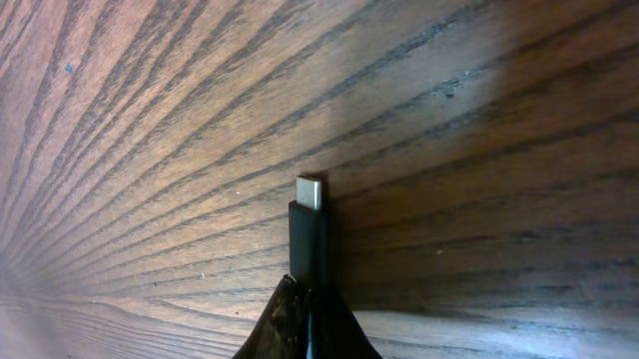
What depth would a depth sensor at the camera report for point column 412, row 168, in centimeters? 7 cm.
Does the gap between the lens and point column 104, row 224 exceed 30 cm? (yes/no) No.
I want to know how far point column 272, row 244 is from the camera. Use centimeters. 10 cm.
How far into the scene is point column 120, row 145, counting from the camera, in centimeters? 12 cm.
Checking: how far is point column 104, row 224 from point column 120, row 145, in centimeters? 6 cm.
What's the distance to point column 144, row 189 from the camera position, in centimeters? 12 cm.
